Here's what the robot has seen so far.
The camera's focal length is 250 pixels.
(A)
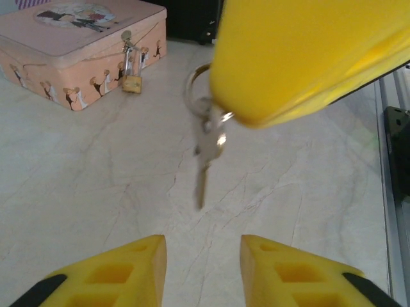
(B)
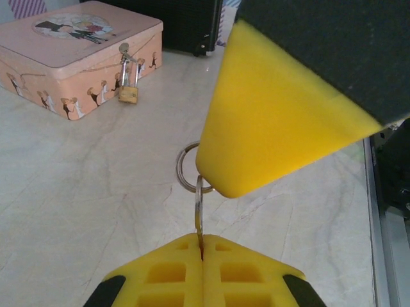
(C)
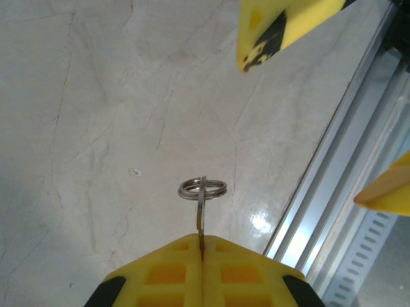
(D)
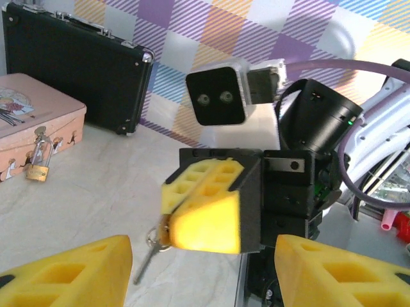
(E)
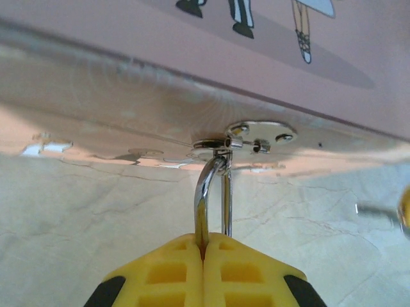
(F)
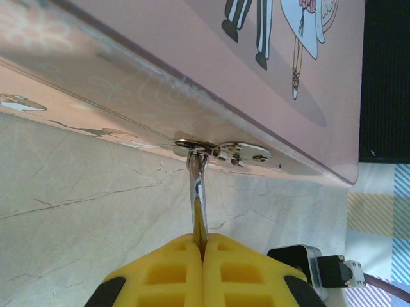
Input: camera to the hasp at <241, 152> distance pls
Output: 0.083 metres from the camera.
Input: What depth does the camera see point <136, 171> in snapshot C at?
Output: I'd estimate 0.255 metres.
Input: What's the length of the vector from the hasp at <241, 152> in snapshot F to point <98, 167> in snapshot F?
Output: Approximately 0.075 metres.
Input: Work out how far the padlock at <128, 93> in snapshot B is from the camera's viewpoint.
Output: It's roughly 0.409 metres from the lens.
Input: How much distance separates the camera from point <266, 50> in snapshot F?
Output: Approximately 0.067 metres.
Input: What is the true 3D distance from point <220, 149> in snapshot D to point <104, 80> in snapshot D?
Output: My estimate is 0.451 metres.
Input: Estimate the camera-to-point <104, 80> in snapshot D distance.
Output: About 0.547 metres.
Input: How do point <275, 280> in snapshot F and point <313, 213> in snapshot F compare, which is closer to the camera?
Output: Point <275, 280> in snapshot F is the nearer one.
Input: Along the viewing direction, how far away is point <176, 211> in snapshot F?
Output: It's roughly 0.162 metres from the lens.
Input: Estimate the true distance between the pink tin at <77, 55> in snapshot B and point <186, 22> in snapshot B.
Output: 0.257 metres or so.
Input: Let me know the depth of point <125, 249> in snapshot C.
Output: The depth is 0.262 metres.
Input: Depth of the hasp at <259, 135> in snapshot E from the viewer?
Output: 0.071 metres or so.
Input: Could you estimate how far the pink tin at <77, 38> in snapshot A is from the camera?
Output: Maybe 0.349 metres.
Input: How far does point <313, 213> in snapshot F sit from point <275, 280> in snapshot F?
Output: Best guess: 0.343 metres.
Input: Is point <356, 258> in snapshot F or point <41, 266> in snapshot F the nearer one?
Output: Point <41, 266> in snapshot F is in front.
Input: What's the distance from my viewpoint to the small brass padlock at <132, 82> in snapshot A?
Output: 0.400 metres or so.
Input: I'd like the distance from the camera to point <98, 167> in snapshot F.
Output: That's 0.123 metres.
